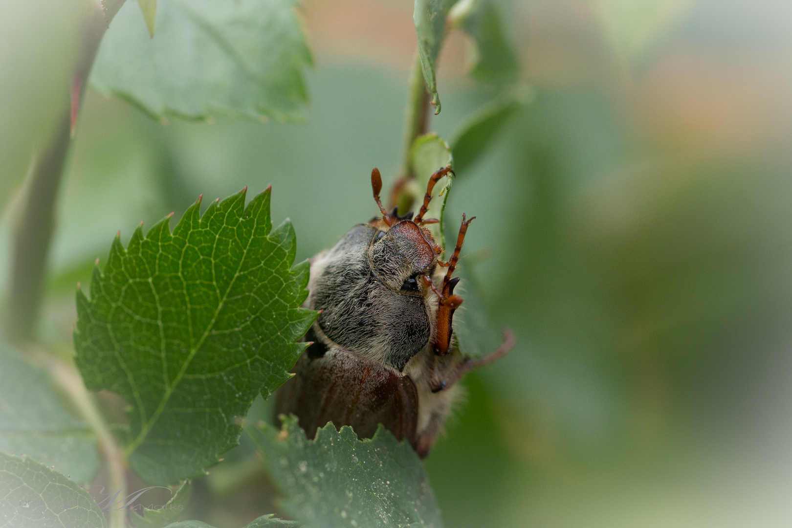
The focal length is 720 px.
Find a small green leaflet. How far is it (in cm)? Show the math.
Pixel: (193, 331)
Edges: (134, 469), (264, 191)
Apparent span = √((264 - 134)² + (469 - 191)²) = 307 px
Physical span ≈ 2.4 cm
Depth = focal length × physical span / apparent span = 720 × 2.4 / 307 = 5.6 cm
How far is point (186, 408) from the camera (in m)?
0.058
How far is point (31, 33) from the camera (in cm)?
5.5
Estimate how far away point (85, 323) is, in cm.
5.9
